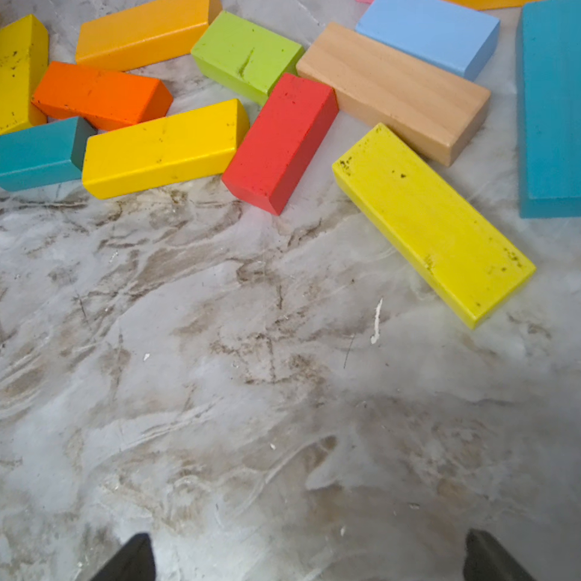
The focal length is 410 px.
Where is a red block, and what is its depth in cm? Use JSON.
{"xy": [290, 129], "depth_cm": 19.0}
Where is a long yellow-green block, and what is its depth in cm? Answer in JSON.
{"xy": [21, 41], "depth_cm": 26.5}
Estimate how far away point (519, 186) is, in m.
0.168
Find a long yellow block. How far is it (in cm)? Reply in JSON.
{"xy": [466, 259], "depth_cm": 15.3}
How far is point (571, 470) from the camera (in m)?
0.138
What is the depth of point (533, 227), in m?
0.163
